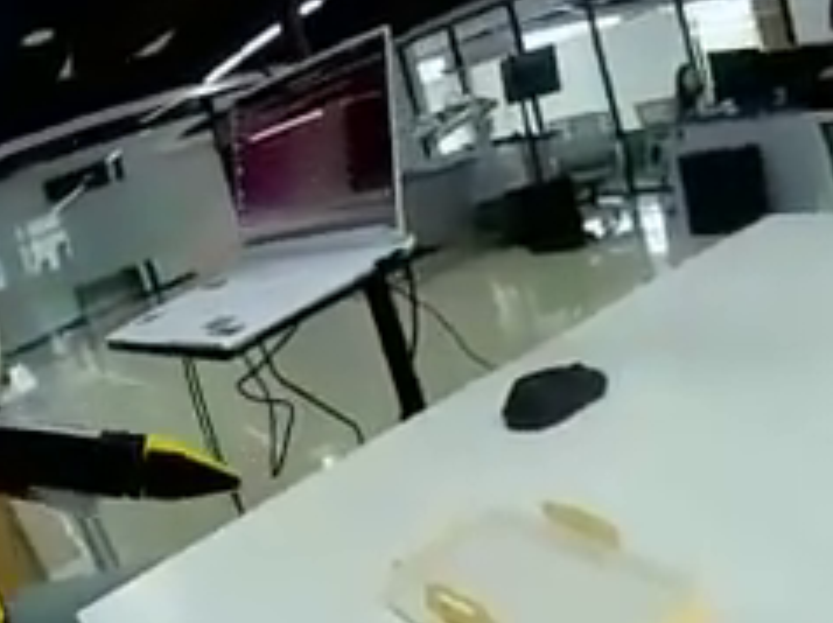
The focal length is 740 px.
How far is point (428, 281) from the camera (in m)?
5.287
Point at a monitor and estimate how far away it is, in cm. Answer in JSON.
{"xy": [306, 145], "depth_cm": 86.6}
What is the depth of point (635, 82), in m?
5.092
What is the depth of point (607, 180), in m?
5.420
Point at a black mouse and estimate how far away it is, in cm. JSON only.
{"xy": [547, 393], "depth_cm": 64.6}
